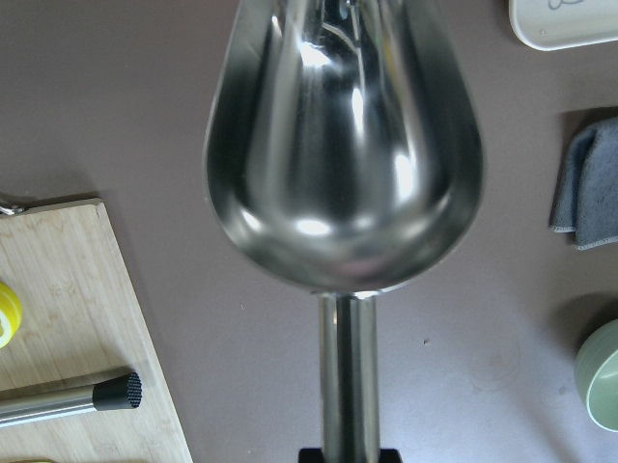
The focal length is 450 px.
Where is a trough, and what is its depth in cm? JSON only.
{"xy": [343, 145], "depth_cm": 13.1}
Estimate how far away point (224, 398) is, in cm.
46.9
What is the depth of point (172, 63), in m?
0.340
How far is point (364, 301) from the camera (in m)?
0.116
